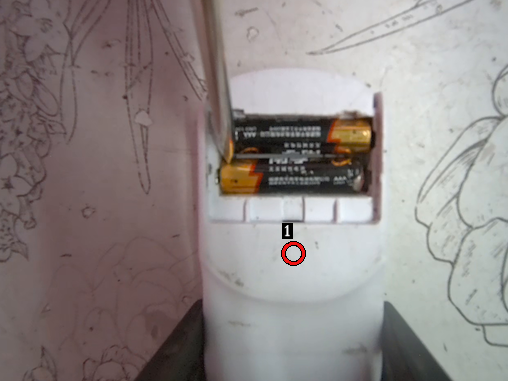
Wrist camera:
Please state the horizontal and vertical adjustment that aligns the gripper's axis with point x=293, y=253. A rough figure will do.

1 millimetre right; 31 millimetres up

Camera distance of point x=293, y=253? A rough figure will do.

77 millimetres

